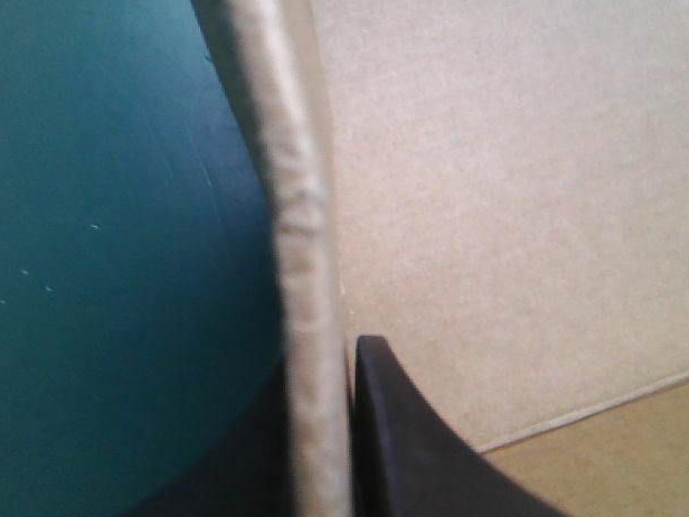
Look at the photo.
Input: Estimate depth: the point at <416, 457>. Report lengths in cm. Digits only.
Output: 7.5
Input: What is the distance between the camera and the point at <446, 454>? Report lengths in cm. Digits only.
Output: 7.6
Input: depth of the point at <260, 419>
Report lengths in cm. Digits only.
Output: 8.5
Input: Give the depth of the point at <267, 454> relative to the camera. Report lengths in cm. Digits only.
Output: 7.5
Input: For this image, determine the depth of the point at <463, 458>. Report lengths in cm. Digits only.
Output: 7.5
